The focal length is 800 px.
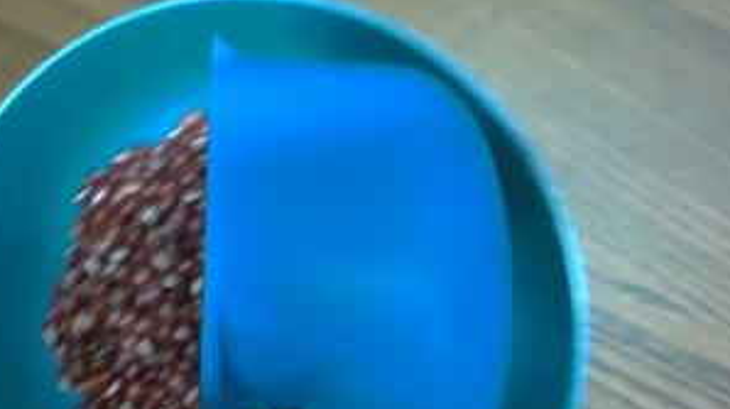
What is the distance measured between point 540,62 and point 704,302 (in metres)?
0.103

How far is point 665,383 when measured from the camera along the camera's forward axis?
0.301 metres

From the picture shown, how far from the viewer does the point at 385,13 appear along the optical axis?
12.26 inches

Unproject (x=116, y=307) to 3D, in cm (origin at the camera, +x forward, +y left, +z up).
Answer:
(24.1, 7.8, -3.2)

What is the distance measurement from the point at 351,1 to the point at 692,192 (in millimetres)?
142

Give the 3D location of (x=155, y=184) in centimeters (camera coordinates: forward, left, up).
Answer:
(24.2, 6.6, 0.6)

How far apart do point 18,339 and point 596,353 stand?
0.652 ft

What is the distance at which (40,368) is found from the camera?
235mm

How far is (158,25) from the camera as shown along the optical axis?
8.13 inches

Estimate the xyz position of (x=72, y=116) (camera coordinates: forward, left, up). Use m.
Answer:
(0.218, 0.085, 0.025)

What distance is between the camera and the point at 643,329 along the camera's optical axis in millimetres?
302

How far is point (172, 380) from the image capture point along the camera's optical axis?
0.777 feet

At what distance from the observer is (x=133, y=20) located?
202 millimetres

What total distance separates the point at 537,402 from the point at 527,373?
1.1 cm

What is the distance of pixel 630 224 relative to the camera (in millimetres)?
306

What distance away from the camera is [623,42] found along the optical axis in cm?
31.2

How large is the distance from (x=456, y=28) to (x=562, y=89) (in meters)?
0.045
